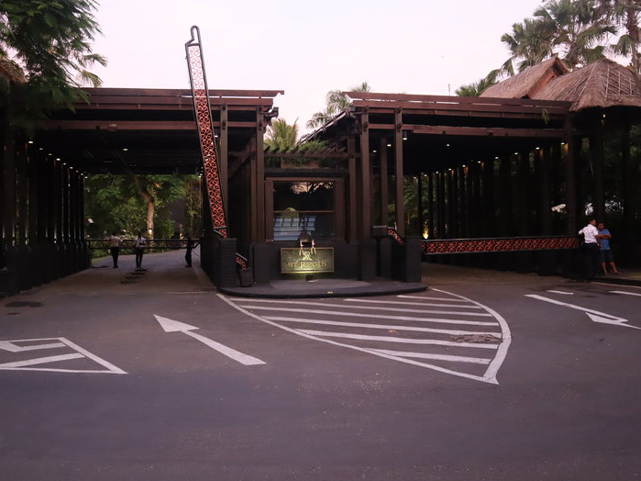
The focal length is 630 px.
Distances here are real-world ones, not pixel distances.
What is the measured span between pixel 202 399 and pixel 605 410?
3753 millimetres

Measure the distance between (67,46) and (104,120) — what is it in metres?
3.58

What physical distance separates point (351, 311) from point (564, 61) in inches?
798

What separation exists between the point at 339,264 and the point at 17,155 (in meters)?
10.7

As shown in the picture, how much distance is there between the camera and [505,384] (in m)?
6.92

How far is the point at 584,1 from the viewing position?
18665 mm

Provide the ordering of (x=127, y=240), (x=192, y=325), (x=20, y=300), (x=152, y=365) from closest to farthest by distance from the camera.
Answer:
(x=152, y=365) → (x=192, y=325) → (x=20, y=300) → (x=127, y=240)

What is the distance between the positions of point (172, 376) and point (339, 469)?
10.8 ft

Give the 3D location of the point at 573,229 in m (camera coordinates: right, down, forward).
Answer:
(8.49, -0.40, 21.70)

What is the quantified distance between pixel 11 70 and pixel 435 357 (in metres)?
15.5

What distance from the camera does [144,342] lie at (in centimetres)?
937

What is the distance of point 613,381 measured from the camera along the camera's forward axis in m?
7.03

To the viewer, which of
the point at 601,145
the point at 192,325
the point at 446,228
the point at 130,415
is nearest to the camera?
the point at 130,415

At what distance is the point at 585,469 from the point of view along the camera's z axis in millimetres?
4475

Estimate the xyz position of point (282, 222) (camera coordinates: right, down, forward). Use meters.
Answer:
(-1.18, -0.56, 19.50)

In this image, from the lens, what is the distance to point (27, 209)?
64.5ft

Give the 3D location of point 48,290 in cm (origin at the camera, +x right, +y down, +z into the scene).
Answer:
(-798, 147, 1810)

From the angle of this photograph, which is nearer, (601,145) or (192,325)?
(192,325)

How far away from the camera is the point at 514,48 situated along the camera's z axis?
3470 cm

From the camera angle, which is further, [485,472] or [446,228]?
[446,228]

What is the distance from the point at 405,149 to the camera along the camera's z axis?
25.6 m

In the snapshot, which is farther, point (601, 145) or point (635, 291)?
point (601, 145)

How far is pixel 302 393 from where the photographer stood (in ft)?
21.2
